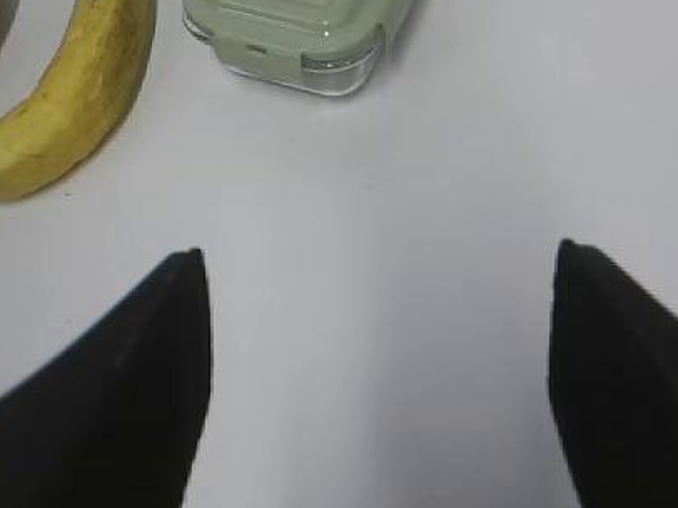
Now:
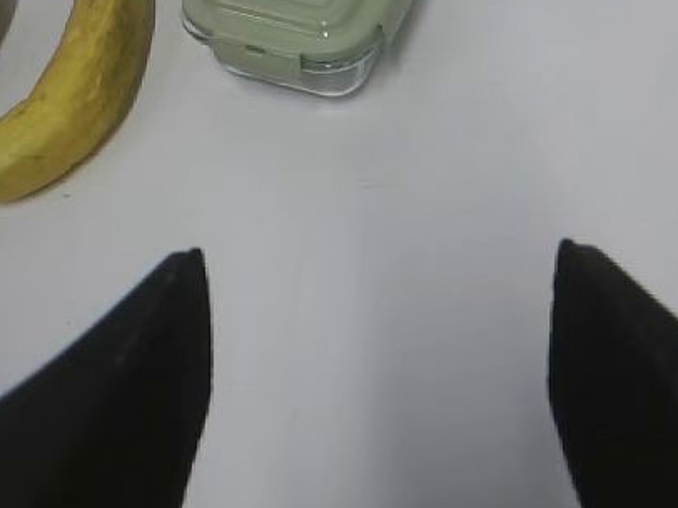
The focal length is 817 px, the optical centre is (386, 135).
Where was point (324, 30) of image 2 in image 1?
[325, 30]
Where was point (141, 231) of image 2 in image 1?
[142, 230]
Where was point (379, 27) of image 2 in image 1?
[380, 27]
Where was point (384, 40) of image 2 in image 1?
[385, 40]
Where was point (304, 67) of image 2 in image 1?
[306, 67]
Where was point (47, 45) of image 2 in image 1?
[49, 45]
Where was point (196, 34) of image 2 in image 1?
[197, 33]
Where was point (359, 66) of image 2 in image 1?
[360, 65]
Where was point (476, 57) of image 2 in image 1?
[477, 57]
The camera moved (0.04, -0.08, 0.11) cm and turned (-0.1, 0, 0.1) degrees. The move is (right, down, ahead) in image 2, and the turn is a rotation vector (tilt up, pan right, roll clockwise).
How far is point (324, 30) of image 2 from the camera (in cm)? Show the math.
Same point in image 1: (325, 30)
Lens distortion: small
With the camera's turn undone = (325, 30) rotated by (0.1, 0, -0.1) degrees = (325, 29)
Disparity in x = 325 − 324 = 1 px, too small to triangulate
Depth ≈ 37.4 cm
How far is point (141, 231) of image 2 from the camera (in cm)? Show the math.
Same point in image 1: (142, 230)
Lens distortion: small
With the camera's turn undone = (142, 230) rotated by (0.1, 0, -0.1) degrees = (142, 229)
Disparity in y = 229 − 231 = -2 px, too small to triangulate
Depth ≈ 38.6 cm
